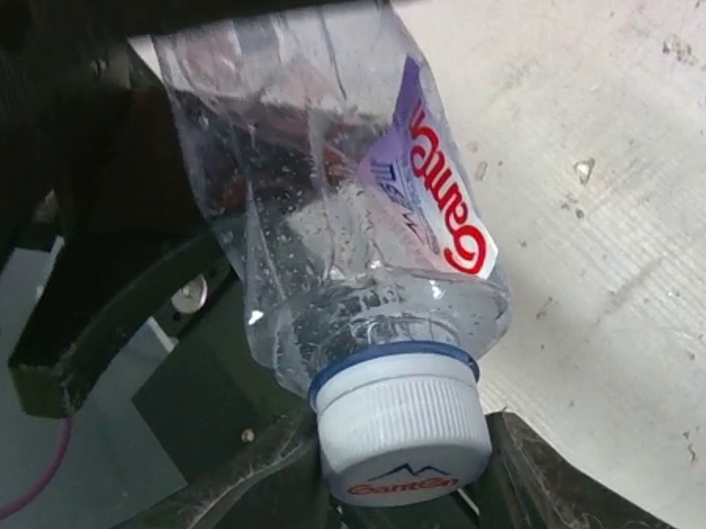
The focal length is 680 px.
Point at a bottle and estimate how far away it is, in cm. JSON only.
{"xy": [331, 185], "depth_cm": 13.6}
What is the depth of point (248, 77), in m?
0.146
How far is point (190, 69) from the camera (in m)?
0.149
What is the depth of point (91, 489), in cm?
47.8
